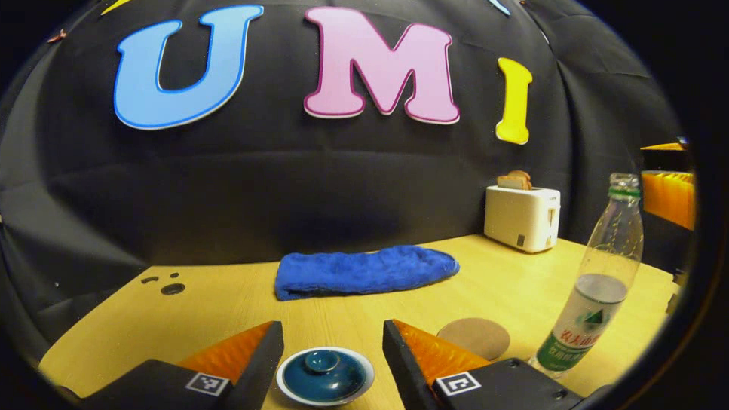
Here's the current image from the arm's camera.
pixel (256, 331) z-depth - 11.0 cm
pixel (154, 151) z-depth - 31.6 cm
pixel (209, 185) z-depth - 38.4 cm
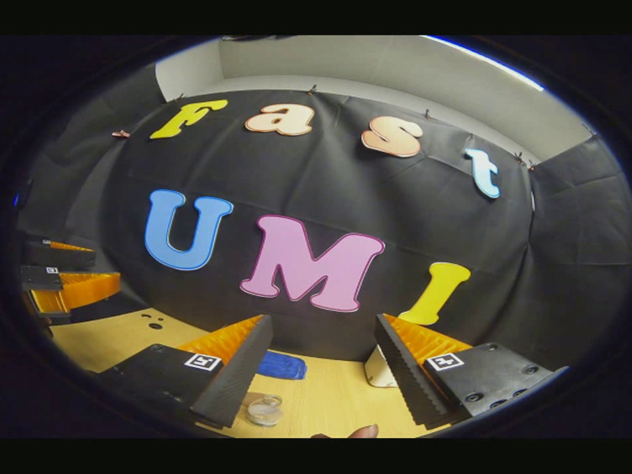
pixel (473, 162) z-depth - 51.6 cm
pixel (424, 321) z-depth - 58.4 cm
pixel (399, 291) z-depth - 57.9 cm
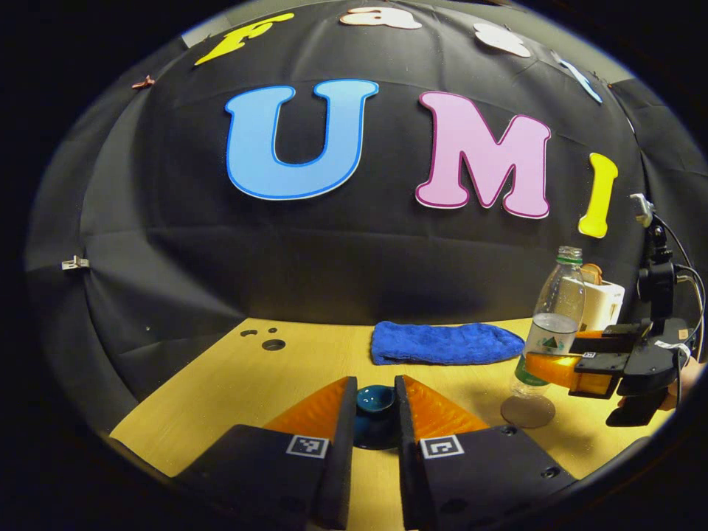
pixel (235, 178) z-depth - 41.4 cm
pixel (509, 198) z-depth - 41.2 cm
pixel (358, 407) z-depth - 10.8 cm
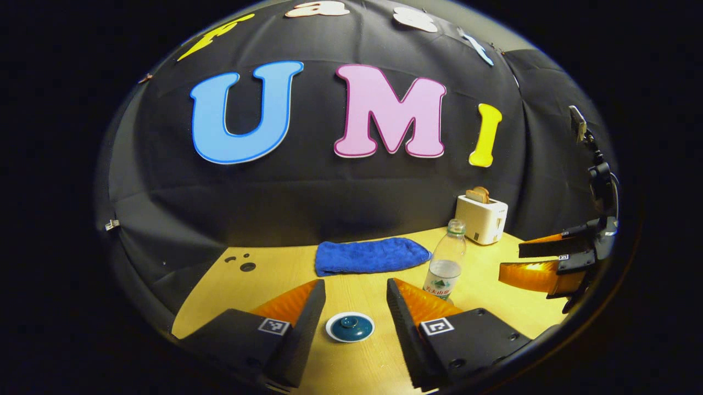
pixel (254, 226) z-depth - 48.6 cm
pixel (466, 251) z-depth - 48.0 cm
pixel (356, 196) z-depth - 50.4 cm
